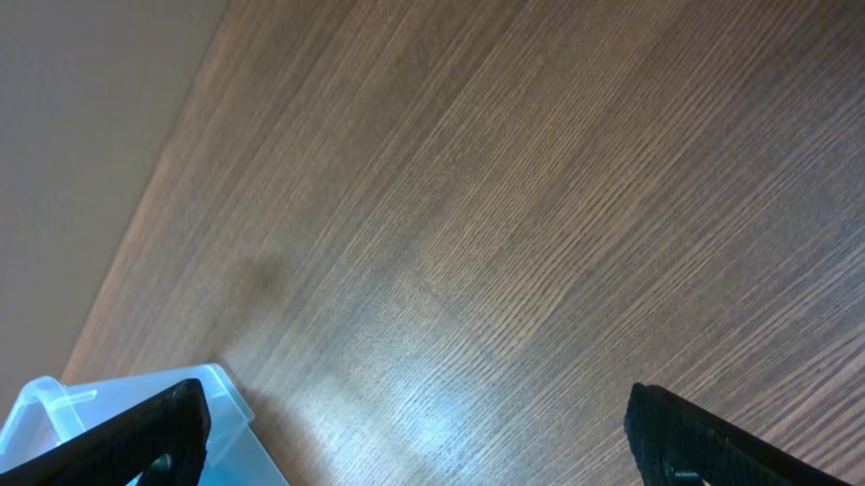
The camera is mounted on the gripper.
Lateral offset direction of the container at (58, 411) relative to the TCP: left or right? left
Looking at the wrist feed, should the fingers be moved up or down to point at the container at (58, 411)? down
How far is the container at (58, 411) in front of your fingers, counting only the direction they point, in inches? 5.4
